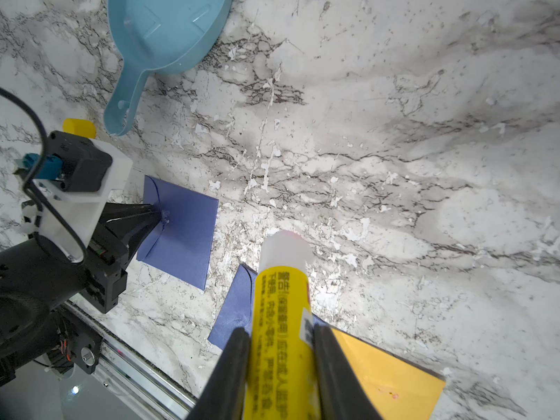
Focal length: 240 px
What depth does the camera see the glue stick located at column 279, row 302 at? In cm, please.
I'd say 8.1 centimeters.
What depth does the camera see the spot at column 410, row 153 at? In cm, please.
I'd say 19.9 centimeters.
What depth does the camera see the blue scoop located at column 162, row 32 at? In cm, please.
I'd say 25.7 centimeters.
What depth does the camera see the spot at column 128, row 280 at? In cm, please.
I'd say 33.6 centimeters.
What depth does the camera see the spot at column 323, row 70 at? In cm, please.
I'd say 21.2 centimeters.
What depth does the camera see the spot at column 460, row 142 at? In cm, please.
I'd say 18.7 centimeters.
